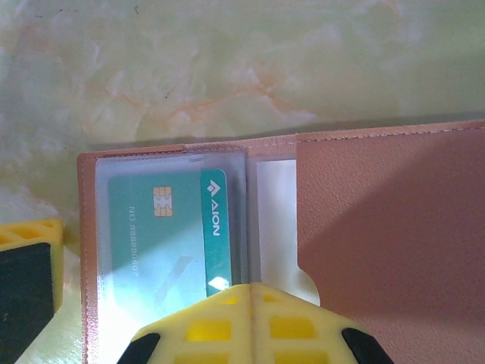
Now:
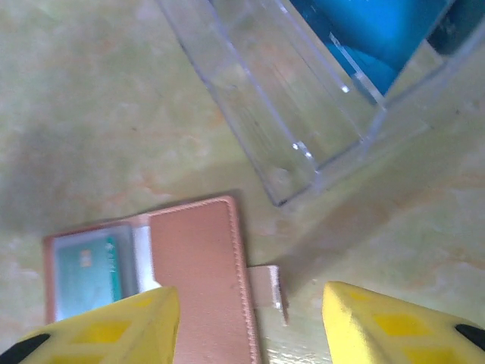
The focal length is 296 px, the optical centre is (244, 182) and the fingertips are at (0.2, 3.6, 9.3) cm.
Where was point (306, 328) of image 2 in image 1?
out of view
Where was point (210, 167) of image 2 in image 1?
[424, 66]
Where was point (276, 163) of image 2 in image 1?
out of view
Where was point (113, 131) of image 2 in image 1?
out of view
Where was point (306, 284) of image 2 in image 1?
out of view
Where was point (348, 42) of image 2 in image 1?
out of view
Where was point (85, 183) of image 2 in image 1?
[141, 77]
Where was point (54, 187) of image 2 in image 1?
[88, 78]
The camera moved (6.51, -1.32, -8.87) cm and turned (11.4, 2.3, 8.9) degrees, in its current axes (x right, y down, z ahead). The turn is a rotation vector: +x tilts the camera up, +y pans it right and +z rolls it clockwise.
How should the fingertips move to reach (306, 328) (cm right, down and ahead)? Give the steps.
In image 1: out of view, so can't triangulate
Depth ≈ 14.9 cm
Right of the camera = (x - centre x) · depth / focal length = (306 - 244) · 14.9 / 296 = 3.1 cm
Down from the camera = (y - centre y) · depth / focal length = (328 - 182) · 14.9 / 296 = 7.3 cm
From the fingertips = (right, down, depth) - fingertips = (3.1, 7.3, 14.9) - (0.2, 3.6, 9.3) = (2.9, 3.7, 5.6) cm
Between the fingers? no
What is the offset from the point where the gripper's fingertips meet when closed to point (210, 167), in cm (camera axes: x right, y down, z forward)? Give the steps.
In image 1: (424, 66)
Lens distortion: small
Without the rotation = (424, 66) rotated by (-11.4, -2.3, -8.9) degrees = (384, 108)
Parallax in x = 384 - 210 = 174 px
Pixels from centre = 384 - 244 = 140 px
Depth = (focal length · move right - pixels from centre · move ahead) / parallax = (296 · 6.51 - 140 · (-8.87)) / 174 = (1926.96 - (-1241.8)) / 174 = 3168.76 / 174 = 18.2 cm
Right of the camera = (x - centre x) · depth / focal length = (210 - 244) · 18.2 / 296 = -2.1 cm
Down from the camera = (y - centre y) · depth / focal length = (167 - 182) · 18.2 / 296 = -0.9 cm
From the fingertips = (right, down, depth) - fingertips = (-2.1, -0.9, 18.2) - (0.2, 3.6, 9.3) = (-2.3, -4.5, 8.9) cm
Between the fingers? no
